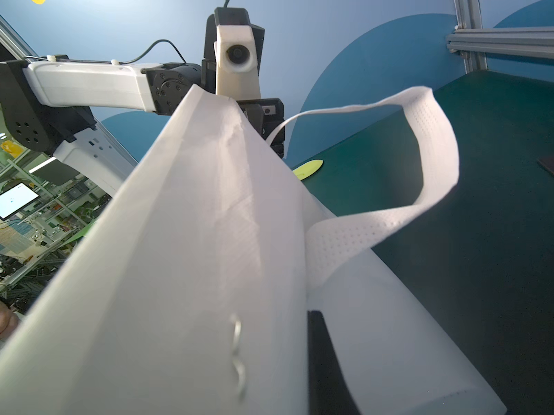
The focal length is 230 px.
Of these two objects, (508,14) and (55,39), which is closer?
(508,14)

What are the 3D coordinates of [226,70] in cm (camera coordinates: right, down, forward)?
(-4.9, -12.6, 22.7)

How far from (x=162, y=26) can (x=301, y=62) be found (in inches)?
14.14

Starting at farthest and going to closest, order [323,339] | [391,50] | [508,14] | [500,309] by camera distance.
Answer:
[391,50], [508,14], [500,309], [323,339]

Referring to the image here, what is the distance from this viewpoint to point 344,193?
1.579 feet

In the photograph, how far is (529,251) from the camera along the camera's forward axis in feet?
0.74

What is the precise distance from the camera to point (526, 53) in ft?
1.28

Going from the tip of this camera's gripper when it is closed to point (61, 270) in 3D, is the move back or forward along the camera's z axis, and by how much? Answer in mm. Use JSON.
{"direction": "back", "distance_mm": 17}

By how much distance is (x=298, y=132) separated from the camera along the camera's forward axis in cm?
67.7

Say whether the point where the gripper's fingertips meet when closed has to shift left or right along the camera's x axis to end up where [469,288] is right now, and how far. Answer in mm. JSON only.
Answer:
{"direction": "right", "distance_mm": 191}

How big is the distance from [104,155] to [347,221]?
1.449ft

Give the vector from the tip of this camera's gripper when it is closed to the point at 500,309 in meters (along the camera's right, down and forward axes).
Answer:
(0.200, 0.042, 0.113)

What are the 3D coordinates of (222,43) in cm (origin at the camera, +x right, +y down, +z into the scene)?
(-4.8, -13.8, 20.7)

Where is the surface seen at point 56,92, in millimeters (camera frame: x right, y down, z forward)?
(-309, -153, 344)

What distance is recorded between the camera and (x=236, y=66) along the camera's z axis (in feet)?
0.74

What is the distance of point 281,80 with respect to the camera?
64.9 centimetres

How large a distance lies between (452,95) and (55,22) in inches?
38.74

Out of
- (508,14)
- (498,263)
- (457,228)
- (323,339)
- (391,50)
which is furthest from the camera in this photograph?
(391,50)

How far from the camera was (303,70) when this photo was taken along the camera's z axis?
63.3 cm

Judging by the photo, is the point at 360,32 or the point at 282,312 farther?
the point at 360,32

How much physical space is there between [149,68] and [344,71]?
1.674ft

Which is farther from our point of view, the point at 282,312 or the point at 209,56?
the point at 209,56

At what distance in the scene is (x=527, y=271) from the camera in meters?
0.21

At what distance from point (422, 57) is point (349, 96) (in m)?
0.21

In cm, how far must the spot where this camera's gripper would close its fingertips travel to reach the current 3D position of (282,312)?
2.1

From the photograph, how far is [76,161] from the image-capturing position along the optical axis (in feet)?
1.30

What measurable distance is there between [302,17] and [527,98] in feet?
1.67
